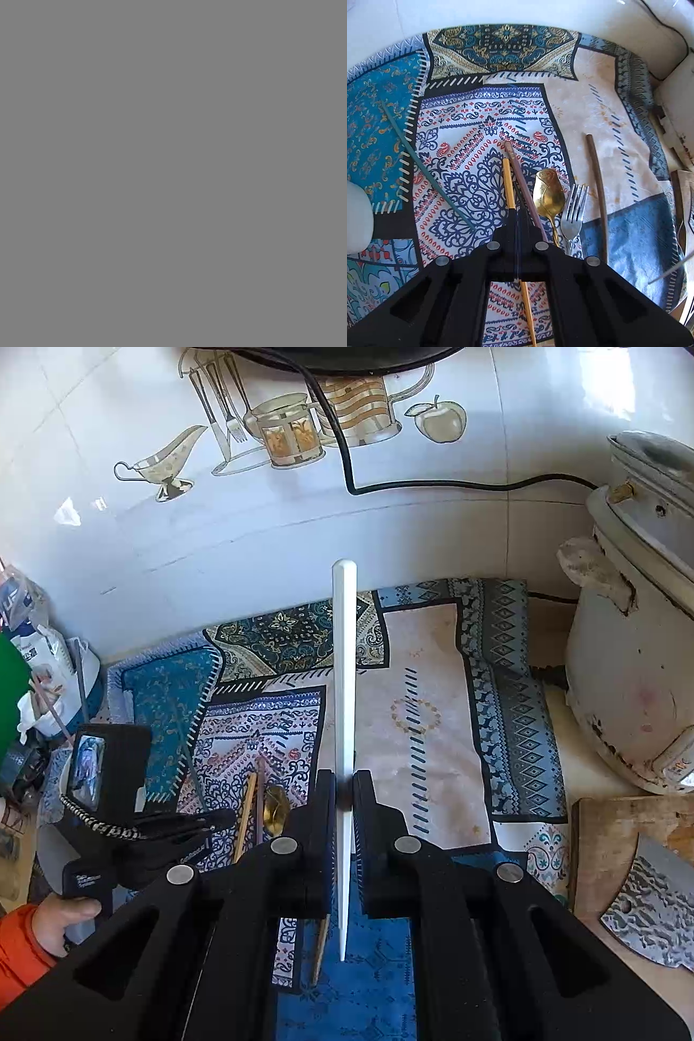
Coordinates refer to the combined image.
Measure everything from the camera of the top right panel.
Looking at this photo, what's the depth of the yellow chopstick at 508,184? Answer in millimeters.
Approximately 157 millimeters.
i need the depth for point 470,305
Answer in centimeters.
Approximately 4.3 centimeters.
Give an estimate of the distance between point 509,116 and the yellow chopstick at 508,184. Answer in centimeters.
Approximately 8.1 centimeters.
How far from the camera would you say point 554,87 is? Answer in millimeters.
Approximately 210 millimeters.
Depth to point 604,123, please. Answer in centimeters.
Approximately 20.8 centimeters.
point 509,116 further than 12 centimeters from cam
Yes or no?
Yes.
